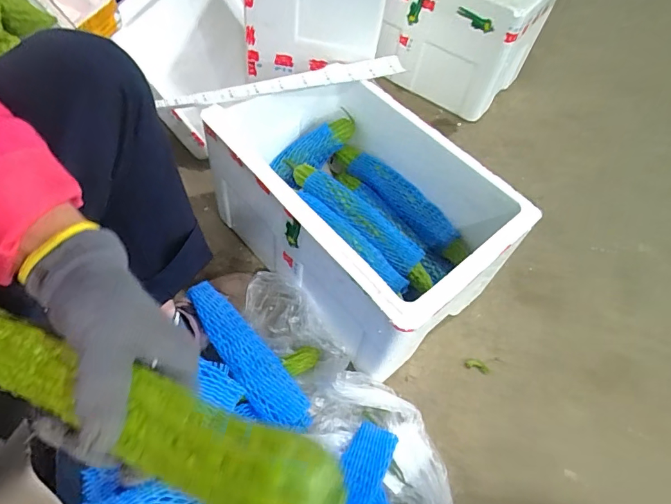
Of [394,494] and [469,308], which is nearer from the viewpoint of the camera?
[394,494]

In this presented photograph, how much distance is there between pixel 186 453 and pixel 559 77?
1499mm

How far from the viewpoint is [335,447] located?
61.2cm

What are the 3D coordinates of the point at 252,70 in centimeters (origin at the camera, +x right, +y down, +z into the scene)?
(-15.4, -33.9, 80.8)

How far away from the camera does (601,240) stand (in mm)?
915

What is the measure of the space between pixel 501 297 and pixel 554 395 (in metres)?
0.182

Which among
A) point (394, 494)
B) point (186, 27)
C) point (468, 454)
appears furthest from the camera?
point (186, 27)

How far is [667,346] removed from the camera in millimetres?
783

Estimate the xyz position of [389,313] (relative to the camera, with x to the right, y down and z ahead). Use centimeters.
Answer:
(6.4, 7.3, 51.3)

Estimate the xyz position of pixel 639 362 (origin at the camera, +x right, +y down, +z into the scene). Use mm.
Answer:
(534, 193, 760)

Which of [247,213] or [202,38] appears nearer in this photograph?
[247,213]

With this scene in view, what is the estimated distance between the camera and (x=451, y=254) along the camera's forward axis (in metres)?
0.731

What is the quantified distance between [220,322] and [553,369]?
1.817 feet

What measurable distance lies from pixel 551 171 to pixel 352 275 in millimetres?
714

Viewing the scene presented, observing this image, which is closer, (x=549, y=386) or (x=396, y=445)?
(x=396, y=445)

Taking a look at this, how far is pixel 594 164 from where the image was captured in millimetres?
1056

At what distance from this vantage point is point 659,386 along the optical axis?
0.733 metres

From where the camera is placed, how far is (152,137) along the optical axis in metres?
0.422

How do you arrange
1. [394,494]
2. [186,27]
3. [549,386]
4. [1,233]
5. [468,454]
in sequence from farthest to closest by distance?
[186,27] > [549,386] > [468,454] > [394,494] > [1,233]

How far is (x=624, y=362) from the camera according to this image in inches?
29.80

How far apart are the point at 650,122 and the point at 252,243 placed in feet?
4.385

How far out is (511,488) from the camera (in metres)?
0.622

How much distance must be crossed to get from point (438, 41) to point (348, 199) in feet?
1.877
